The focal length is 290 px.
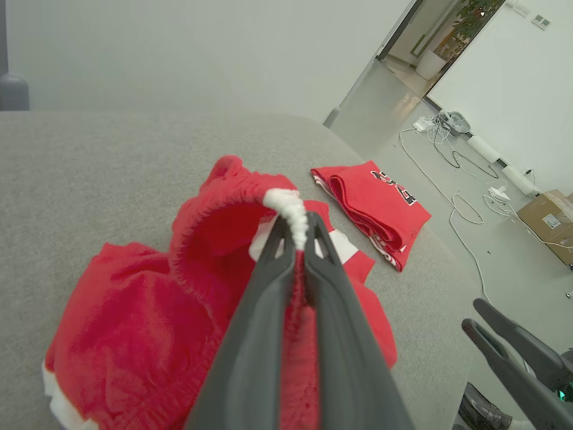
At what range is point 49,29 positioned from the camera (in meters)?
0.428

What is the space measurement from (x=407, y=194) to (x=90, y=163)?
461 millimetres

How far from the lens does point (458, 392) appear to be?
32.2cm

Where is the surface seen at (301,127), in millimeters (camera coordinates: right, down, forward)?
(29, -164, 538)

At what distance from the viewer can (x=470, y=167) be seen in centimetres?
241.4

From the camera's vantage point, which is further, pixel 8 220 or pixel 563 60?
pixel 563 60

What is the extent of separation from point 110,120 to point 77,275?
0.195m

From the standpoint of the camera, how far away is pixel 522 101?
2.753 m

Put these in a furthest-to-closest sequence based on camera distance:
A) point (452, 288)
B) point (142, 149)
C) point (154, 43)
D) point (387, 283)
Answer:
point (154, 43)
point (452, 288)
point (387, 283)
point (142, 149)

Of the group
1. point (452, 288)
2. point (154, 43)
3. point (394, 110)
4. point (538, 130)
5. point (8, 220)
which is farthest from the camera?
point (538, 130)

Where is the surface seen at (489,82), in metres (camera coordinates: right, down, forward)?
(2.142, -1.400, 2.933)

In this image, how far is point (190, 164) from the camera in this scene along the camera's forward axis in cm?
31.4

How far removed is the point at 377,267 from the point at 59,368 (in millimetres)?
312

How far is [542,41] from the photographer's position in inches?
100.37

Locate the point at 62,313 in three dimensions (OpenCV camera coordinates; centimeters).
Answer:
(-13.4, 5.9, 17.3)

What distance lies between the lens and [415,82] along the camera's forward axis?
390.0 centimetres

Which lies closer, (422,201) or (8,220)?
(8,220)

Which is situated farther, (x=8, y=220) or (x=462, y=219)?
(x=462, y=219)

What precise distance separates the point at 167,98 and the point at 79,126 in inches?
16.14

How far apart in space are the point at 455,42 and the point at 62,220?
16.549 ft

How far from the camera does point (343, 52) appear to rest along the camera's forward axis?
86.5 centimetres

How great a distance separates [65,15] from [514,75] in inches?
144.97

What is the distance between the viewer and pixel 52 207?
0.695 ft
